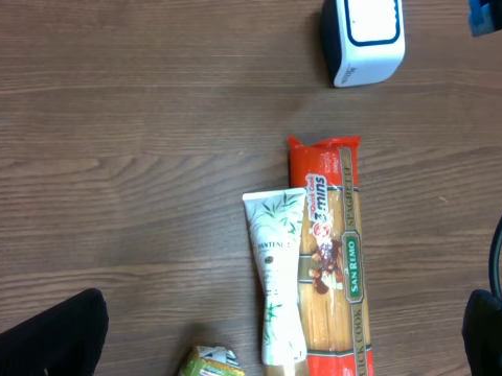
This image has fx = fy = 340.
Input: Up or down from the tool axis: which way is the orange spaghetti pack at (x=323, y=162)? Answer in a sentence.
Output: In gripper coordinates, the vertical direction toward the orange spaghetti pack at (x=323, y=162) is down.
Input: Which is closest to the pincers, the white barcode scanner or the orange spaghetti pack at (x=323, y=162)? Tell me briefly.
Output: closer: the orange spaghetti pack
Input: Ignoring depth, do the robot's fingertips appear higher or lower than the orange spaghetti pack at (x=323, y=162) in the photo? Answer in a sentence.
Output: In the photo, the robot's fingertips appear lower than the orange spaghetti pack at (x=323, y=162).
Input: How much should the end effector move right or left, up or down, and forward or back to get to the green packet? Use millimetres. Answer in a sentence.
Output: Shift 66 millimeters left, 228 millimeters down and 154 millimeters forward.
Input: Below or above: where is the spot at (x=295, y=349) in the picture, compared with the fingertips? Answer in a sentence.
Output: The spot at (x=295, y=349) appears below the fingertips in the picture.
